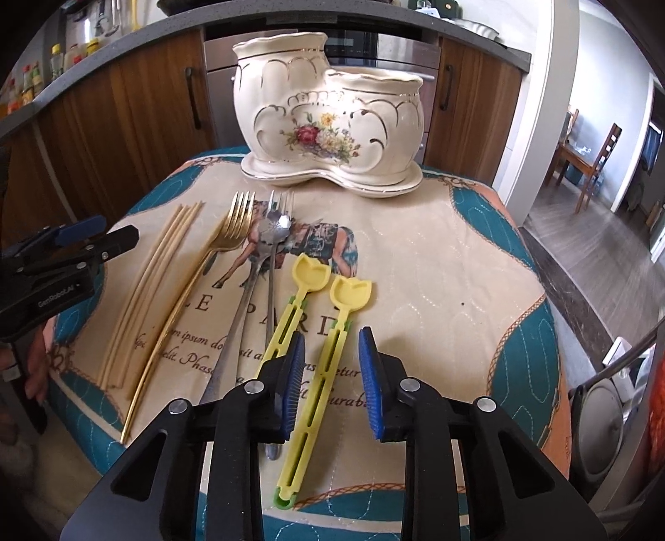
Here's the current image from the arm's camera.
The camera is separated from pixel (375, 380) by 8.2 centimetres.
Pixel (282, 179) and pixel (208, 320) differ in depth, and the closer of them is pixel (208, 320).
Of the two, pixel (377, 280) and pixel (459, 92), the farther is pixel (459, 92).
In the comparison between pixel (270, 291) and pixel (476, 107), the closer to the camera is pixel (270, 291).
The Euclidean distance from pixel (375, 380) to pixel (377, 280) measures 9.4 centimetres.
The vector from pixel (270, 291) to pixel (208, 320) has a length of 4.5 centimetres.
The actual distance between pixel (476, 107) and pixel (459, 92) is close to 10.2 centimetres.
